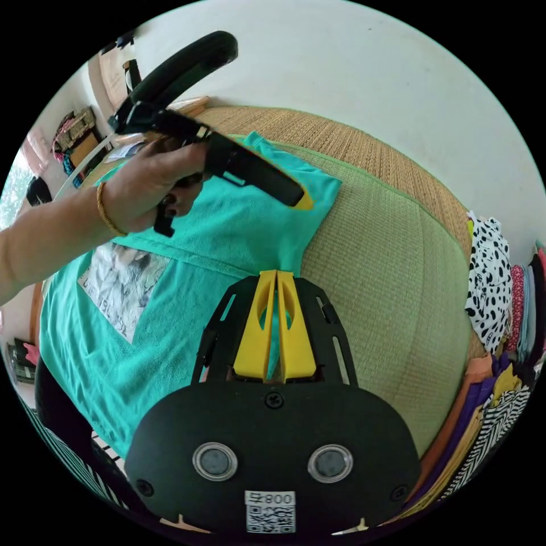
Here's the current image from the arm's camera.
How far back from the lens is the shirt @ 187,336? About 18.3 centimetres from the camera.
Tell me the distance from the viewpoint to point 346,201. Roughly 26.2 centimetres from the viewpoint.
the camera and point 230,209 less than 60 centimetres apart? yes
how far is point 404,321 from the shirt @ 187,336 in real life The distance is about 31.4 centimetres.
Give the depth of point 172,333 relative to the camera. Roughly 18.3 centimetres.
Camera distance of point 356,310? About 19.6 centimetres from the camera.
